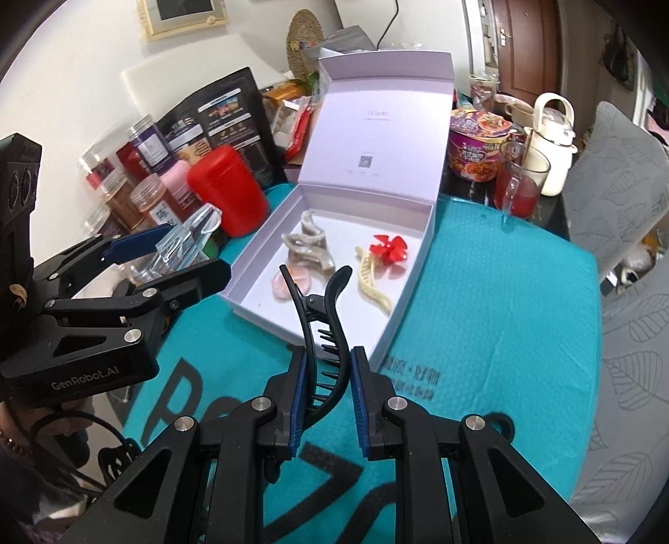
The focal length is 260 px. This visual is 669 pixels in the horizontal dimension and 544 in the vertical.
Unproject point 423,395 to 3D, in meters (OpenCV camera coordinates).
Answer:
(0.100, 0.116, 0.242)

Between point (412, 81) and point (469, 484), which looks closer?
point (469, 484)

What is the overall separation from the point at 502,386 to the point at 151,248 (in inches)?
13.94

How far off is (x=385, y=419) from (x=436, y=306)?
0.808 ft

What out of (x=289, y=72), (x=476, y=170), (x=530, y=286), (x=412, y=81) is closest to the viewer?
(x=530, y=286)

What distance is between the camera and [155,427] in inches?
11.23

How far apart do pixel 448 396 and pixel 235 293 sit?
0.304m

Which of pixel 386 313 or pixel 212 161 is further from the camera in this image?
pixel 212 161

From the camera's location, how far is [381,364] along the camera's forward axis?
0.273 meters

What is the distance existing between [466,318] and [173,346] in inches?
17.01

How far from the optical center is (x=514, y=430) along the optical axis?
0.614 feet

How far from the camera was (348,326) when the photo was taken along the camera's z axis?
0.307 metres

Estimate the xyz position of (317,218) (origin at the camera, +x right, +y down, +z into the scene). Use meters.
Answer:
(-0.019, -0.112, 0.421)

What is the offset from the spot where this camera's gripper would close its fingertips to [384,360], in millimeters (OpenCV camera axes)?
(62, 47, 146)

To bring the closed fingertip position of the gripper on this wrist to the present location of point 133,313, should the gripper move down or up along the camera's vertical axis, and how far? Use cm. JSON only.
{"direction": "up", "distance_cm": 2.5}

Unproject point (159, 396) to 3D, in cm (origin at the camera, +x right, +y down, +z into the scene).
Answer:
(-26.7, 17.5, 31.5)

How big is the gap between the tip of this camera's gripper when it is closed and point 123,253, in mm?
159

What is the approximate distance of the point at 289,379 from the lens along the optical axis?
87 mm

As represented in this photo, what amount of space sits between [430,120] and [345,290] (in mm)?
273

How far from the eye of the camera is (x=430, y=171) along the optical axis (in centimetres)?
29.9

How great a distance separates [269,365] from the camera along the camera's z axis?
1.004 feet

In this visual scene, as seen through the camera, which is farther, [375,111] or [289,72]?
[289,72]

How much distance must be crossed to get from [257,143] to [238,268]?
24.8cm

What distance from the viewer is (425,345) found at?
0.271m

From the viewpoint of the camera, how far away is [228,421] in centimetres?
6.5

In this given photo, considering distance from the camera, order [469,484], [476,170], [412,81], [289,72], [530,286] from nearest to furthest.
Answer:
1. [469,484]
2. [530,286]
3. [412,81]
4. [476,170]
5. [289,72]

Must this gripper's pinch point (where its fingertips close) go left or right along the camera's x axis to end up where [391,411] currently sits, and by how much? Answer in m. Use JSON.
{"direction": "right", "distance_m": 0.018}
